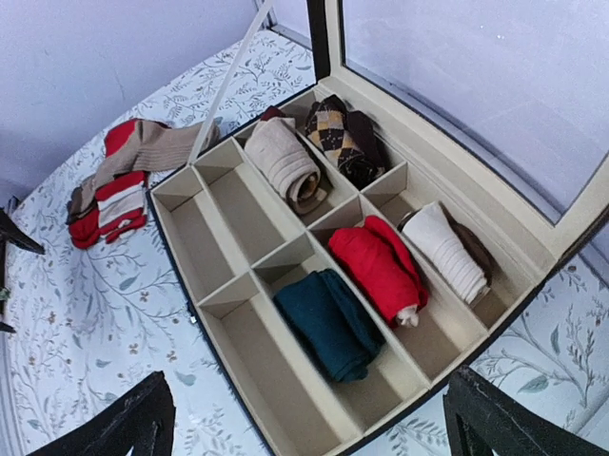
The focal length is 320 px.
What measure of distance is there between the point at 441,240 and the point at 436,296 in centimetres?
4.8

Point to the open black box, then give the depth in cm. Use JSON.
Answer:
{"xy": [238, 380], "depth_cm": 22.8}

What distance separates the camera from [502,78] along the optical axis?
7.73 inches

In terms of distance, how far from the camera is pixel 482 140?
0.826 feet

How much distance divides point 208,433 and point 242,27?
74.4 cm

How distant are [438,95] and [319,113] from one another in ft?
0.403

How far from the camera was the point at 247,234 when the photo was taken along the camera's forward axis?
0.335 metres

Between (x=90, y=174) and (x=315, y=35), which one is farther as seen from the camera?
(x=90, y=174)

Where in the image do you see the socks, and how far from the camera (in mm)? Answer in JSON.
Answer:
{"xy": [328, 323], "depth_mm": 232}

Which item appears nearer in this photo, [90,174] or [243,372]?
[243,372]

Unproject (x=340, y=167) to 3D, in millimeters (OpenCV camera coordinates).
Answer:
(31, -54, 293)

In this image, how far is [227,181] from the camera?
37.9 centimetres

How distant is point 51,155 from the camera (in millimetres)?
553

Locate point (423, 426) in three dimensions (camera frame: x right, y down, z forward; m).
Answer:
(0.096, 0.164, 0.219)

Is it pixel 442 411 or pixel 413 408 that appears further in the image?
pixel 442 411

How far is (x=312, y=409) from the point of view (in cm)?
24.2

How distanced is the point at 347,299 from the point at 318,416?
0.345 feet

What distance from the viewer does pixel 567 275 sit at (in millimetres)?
244

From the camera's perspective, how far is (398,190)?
12.41 inches
